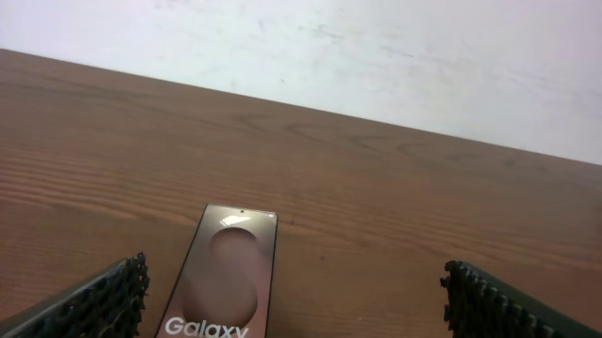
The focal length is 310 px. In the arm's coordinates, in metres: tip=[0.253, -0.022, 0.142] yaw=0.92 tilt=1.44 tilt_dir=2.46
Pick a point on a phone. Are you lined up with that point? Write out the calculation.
Phone: at (219, 272)
Going straight down, the gripper lands: below the image
Offset right in the image: about -0.037 m
Offset up in the image: about 0.110 m
Image right, in the arm's axes = (cos(yaw), sin(yaw)) = (cos(0.92), sin(0.92)) = (0.606, 0.796)
Image up, in the arm's axes = (-sin(yaw), cos(yaw)) = (-0.796, 0.606)
Move = offset right * image right + offset up * image up = -0.037 * (0.606, 0.796) + 0.110 * (-0.796, 0.606) = (-0.110, 0.037) m
Target = tip + move = (0.253, -0.022) + (-0.110, 0.037) = (0.143, 0.015) m
Length of the move = sqrt((-0.110)^2 + 0.037^2) = 0.116 m
Lined up (within 0.02 m)? 0.116 >= 0.02, so no
